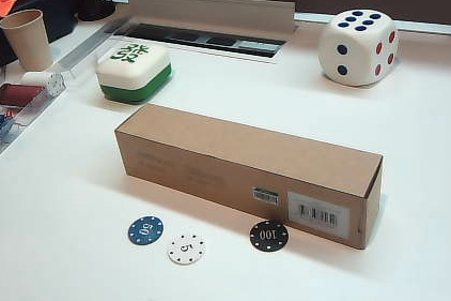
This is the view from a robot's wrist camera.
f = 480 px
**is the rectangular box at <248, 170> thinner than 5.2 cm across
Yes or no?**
No

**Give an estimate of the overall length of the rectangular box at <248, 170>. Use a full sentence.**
Measured end to end, the rectangular box at <248, 170> is approximately 29.5 cm.

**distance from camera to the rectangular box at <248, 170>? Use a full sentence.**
The camera depth at the rectangular box at <248, 170> is 48.5 cm.

